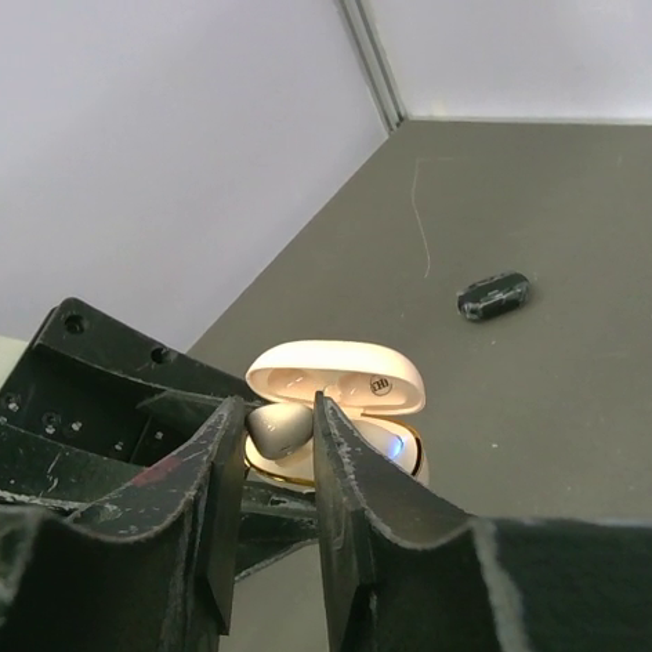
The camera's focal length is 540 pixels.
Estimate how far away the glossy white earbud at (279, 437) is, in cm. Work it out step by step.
True span: about 1.5 cm
Edge pixels: (279, 404), (279, 459)
Span in pixels = 459 - 404 = 55 px
Depth = focal length * true span / span in pixels = 540 * 1.5 / 55 = 14.7 cm
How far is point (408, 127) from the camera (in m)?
0.82
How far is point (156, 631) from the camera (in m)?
0.06
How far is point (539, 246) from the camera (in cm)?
54.9
